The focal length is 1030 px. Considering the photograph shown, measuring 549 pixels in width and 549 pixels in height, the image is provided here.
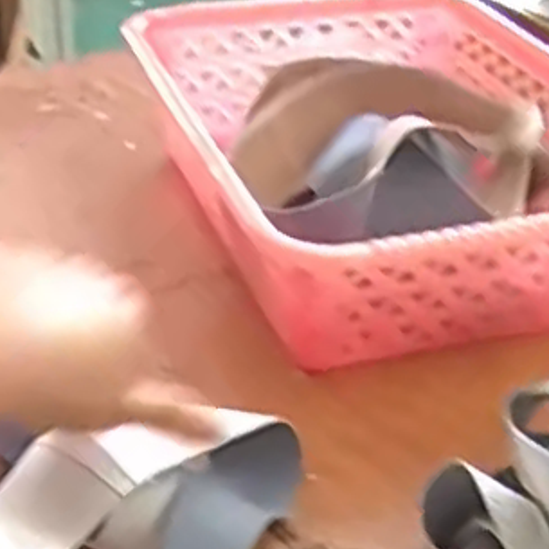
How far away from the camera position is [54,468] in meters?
0.48

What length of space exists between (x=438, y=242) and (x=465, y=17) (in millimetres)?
373

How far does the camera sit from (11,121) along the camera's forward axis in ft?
3.16

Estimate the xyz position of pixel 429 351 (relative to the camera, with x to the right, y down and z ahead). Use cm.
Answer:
(10.2, 5.1, 68.7)

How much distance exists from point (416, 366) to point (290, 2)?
0.40 m

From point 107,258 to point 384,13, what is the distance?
34.7 centimetres

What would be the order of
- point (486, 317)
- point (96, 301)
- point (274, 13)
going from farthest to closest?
point (274, 13) → point (486, 317) → point (96, 301)

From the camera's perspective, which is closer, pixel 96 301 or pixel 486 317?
pixel 96 301

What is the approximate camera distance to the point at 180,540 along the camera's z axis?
50.4 centimetres

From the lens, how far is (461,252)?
627 millimetres

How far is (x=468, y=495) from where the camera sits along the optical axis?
1.579 ft

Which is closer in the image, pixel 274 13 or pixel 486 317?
pixel 486 317

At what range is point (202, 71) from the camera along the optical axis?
91.0cm

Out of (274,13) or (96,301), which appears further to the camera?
(274,13)

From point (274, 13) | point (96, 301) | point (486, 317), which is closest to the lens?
point (96, 301)

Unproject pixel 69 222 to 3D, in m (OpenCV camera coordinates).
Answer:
(-0.165, -0.042, 0.826)

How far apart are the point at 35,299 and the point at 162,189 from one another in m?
0.48

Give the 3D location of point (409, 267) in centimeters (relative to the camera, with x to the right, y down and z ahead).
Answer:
(7.9, -0.4, 61.8)

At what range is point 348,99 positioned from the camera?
30.20 inches

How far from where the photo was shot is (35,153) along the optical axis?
0.92 metres

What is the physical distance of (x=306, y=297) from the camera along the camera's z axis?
0.62 metres

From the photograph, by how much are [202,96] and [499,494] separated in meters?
0.55

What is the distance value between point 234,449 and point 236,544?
0.07 metres
